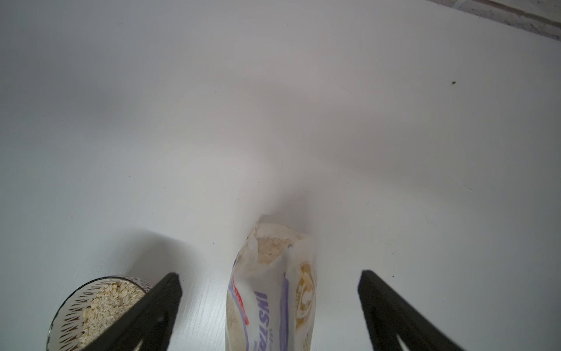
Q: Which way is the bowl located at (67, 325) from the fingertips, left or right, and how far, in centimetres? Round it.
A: Around 22 centimetres left.
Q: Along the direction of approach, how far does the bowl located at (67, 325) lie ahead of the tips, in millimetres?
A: 58 millimetres in the pointing direction.
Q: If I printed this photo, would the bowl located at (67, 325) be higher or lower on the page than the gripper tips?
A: The bowl located at (67, 325) is lower in the photo.
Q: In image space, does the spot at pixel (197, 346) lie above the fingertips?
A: No.
